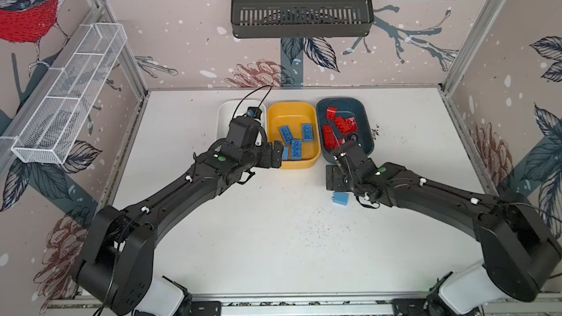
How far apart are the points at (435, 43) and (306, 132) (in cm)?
55.4
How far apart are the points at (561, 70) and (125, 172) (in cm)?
120.7
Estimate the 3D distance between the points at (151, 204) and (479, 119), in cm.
105.9
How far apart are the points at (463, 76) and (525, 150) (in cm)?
40.0
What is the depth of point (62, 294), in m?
0.82
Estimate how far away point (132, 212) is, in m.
0.47
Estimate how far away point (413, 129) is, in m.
1.11
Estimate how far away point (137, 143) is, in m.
1.09
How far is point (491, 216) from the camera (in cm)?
47.4
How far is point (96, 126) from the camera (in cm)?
98.8
